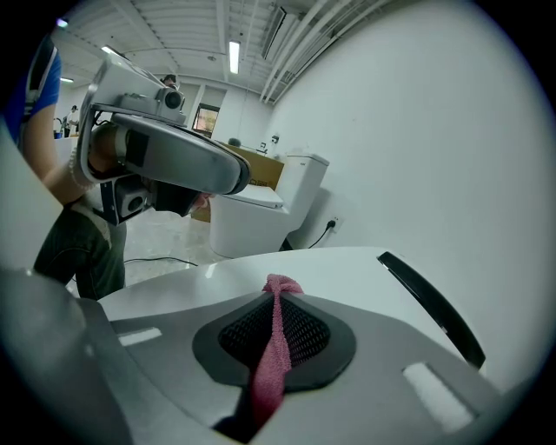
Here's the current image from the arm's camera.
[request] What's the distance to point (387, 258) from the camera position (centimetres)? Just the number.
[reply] 22.4
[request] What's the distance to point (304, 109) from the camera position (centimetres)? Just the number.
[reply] 127.3
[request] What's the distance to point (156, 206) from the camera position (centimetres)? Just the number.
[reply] 11.2
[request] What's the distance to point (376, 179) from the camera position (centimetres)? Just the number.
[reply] 48.0
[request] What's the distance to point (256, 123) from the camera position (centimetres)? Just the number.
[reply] 336.1
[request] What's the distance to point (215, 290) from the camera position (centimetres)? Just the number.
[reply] 11.6
